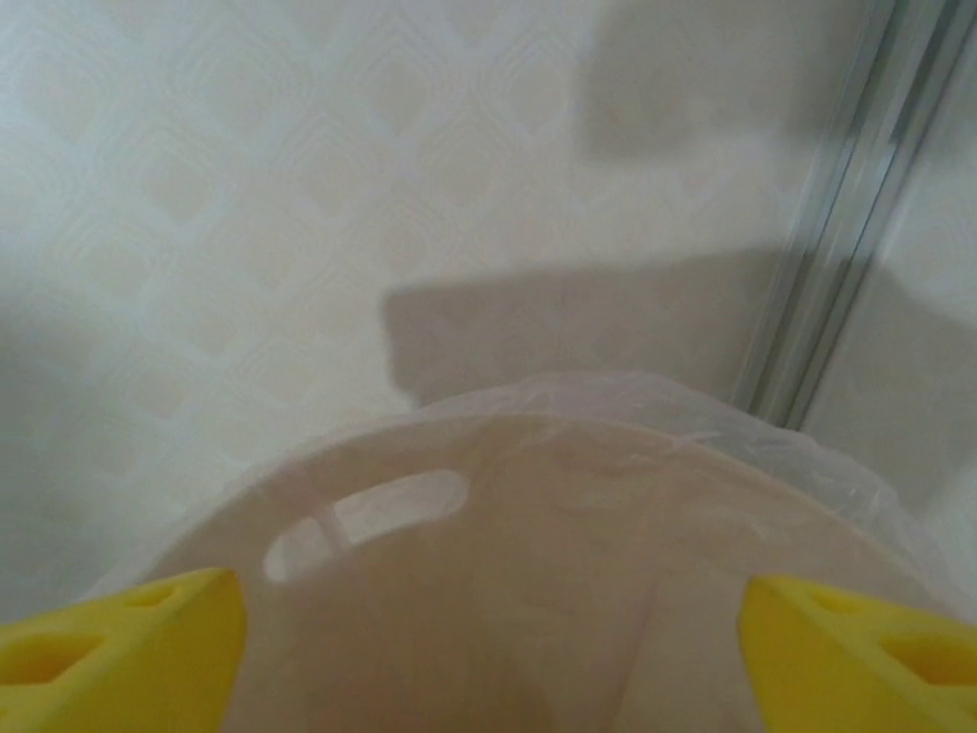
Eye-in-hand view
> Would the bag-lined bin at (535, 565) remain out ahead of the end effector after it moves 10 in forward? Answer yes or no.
no
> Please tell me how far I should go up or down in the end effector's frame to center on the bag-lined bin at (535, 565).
5.1 in down
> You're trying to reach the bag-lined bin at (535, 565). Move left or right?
right
